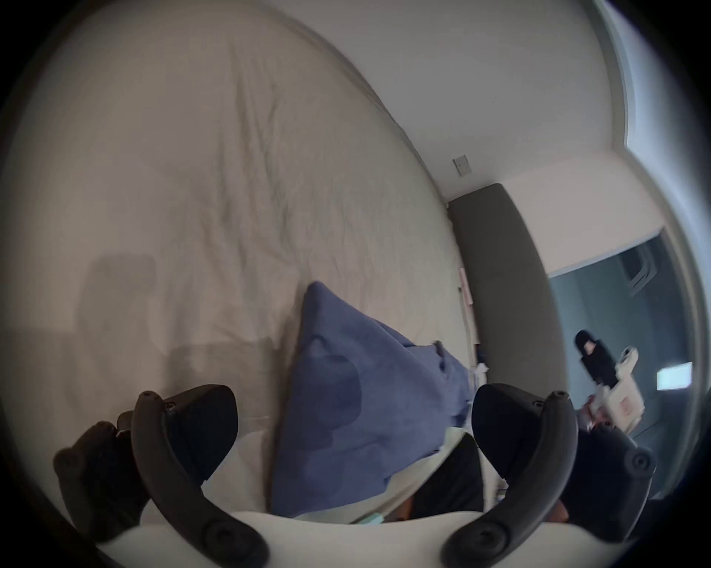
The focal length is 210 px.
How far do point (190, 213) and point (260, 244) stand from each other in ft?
0.17

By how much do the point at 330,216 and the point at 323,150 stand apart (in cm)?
10.9

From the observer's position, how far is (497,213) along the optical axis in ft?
3.92

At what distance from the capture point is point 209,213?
106 millimetres

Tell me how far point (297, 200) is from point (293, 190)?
11 millimetres

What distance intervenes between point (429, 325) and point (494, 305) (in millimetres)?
928

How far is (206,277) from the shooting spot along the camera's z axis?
0.10m

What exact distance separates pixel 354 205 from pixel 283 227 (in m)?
0.13

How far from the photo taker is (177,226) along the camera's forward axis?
8.8 cm

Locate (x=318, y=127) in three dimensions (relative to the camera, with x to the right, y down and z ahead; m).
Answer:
(-0.054, -0.229, 0.246)

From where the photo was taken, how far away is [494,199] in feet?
4.05

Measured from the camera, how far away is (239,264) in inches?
4.66

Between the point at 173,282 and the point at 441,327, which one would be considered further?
the point at 441,327

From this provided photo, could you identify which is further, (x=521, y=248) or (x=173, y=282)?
(x=521, y=248)

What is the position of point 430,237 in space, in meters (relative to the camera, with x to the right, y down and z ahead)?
(0.220, -0.140, 0.588)

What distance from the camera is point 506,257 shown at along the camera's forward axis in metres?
1.08

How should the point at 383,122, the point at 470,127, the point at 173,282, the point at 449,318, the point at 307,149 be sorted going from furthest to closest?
the point at 470,127 → the point at 383,122 → the point at 449,318 → the point at 307,149 → the point at 173,282

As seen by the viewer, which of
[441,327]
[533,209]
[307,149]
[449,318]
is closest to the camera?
[307,149]

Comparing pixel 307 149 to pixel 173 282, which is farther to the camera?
pixel 307 149

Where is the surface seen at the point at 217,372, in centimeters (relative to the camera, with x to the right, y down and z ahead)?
(-7.3, 4.7, 9.0)

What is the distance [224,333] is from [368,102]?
891 mm

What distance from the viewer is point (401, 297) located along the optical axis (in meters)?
0.30

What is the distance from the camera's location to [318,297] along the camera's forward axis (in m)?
0.15
